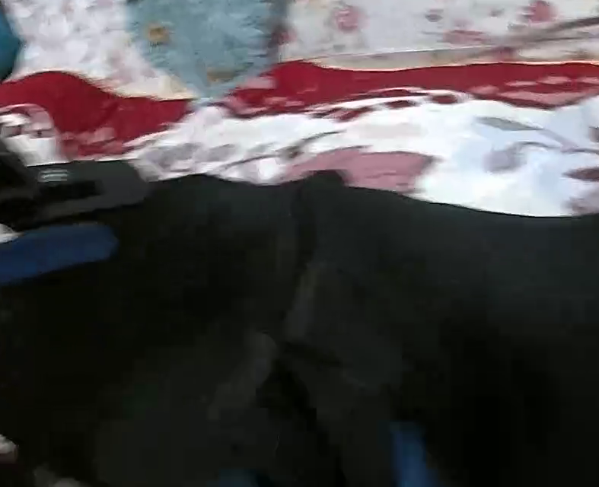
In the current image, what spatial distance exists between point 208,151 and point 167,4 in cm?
30.5

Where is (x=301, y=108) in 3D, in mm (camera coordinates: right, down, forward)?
(1, -112, 376)

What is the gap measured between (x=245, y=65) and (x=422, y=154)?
11.89 inches

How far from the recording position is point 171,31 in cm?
52.1

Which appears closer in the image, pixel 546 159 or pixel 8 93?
pixel 546 159

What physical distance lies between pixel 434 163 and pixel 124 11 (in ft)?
1.699

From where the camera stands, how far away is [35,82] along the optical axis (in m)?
0.577

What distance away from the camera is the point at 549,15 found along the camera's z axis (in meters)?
0.335

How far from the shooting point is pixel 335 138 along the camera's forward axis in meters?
0.294

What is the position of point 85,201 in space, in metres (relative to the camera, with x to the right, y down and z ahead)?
(-0.067, -0.015, 0.136)

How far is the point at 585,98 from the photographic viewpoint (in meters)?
0.251

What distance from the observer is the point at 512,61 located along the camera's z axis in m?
0.370

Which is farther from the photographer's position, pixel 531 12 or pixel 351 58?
pixel 351 58

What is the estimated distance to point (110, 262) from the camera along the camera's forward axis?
0.576ft

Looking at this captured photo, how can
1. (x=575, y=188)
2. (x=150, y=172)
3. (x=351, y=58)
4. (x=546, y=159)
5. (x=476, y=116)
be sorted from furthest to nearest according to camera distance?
1. (x=351, y=58)
2. (x=150, y=172)
3. (x=476, y=116)
4. (x=546, y=159)
5. (x=575, y=188)

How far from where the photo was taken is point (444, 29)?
39.0 cm

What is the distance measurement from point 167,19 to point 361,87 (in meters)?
0.287

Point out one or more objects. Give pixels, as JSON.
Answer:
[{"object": "pants", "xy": [584, 354]}]
